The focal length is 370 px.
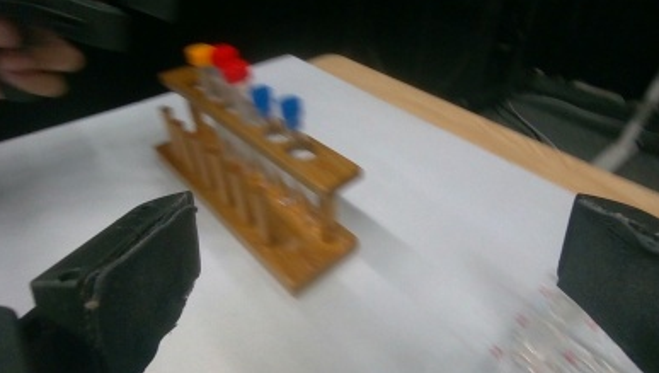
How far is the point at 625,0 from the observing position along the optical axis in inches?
62.82

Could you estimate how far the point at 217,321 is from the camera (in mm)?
260

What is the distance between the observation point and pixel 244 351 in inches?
9.57

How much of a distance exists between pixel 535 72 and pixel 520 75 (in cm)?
38.9

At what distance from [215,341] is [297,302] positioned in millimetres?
60

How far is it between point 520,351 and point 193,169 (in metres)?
0.306

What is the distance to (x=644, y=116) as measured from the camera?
1.311m

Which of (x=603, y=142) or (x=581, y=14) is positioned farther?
(x=581, y=14)

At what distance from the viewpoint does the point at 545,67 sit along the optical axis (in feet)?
6.376

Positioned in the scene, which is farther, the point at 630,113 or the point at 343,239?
the point at 630,113

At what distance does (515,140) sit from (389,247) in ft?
0.875

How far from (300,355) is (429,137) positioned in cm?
29.0

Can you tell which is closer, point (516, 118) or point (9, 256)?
point (9, 256)

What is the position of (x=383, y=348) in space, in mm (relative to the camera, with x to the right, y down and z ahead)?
(36, 107, 243)

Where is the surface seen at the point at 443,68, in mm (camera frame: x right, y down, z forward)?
(464, -477, 1486)

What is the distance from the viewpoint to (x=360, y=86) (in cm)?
58.3

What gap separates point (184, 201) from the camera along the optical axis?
0.085 m

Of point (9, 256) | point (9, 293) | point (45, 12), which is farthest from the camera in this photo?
point (9, 256)

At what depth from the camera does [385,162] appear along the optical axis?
0.398 m

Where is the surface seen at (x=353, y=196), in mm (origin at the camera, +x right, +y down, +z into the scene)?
(23, 10, 358)

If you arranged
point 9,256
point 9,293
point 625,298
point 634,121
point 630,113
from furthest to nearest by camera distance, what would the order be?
point 630,113, point 634,121, point 9,256, point 9,293, point 625,298

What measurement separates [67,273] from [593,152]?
1802mm

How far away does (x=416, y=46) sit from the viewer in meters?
1.481
